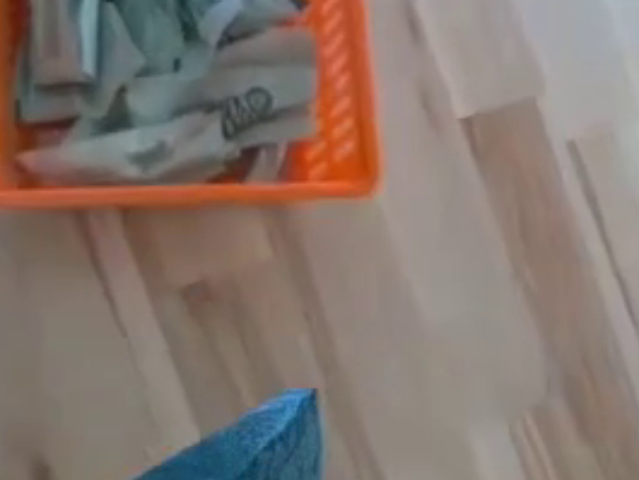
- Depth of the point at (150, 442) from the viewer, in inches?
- 10.5 inches
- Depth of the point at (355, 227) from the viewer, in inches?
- 11.6 inches
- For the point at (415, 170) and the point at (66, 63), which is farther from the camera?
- the point at (415, 170)
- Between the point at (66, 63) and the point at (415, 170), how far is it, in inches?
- 4.9 inches
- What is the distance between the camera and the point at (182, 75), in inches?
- 10.7 inches
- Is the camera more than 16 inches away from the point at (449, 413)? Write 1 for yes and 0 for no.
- 0
